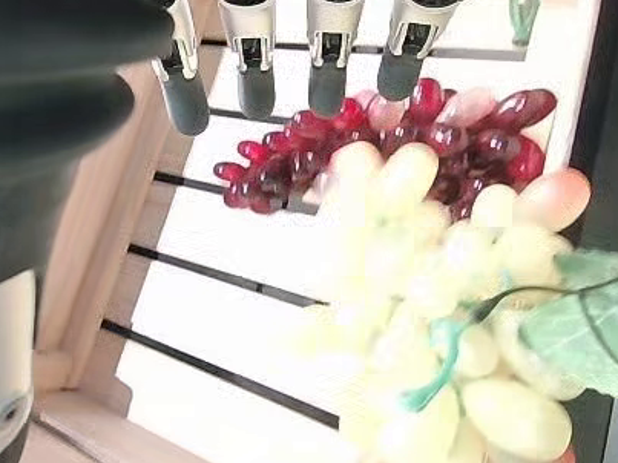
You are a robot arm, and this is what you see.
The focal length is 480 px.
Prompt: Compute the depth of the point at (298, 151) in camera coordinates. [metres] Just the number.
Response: 0.350

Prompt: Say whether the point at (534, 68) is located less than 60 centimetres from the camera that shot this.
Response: Yep.

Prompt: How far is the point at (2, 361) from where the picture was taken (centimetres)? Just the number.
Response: 6.9

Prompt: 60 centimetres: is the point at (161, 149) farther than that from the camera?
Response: Nope.

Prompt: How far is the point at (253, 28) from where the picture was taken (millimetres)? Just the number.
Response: 140

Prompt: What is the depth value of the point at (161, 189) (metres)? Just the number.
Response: 0.455

